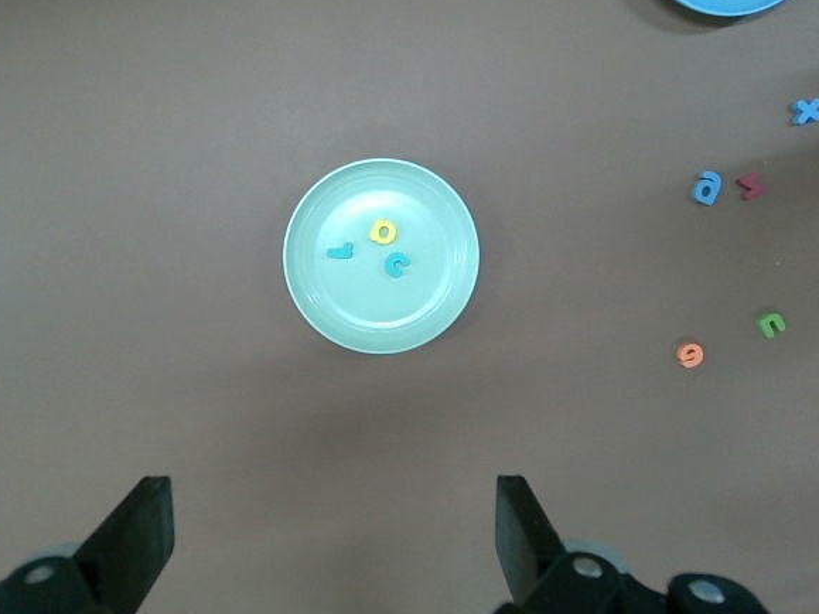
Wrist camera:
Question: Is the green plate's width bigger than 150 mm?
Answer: Yep.

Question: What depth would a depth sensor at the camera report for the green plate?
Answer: 575 mm.

